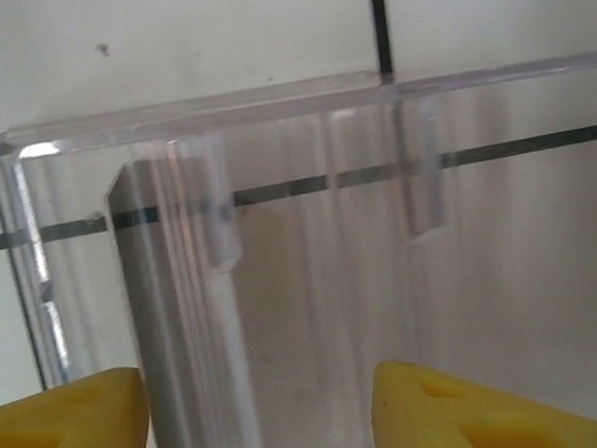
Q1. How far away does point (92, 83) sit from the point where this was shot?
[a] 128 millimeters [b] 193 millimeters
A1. [a] 128 millimeters

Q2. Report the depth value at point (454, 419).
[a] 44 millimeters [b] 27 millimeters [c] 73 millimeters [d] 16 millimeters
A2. [c] 73 millimeters

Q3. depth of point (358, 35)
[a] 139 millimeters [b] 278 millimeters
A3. [a] 139 millimeters

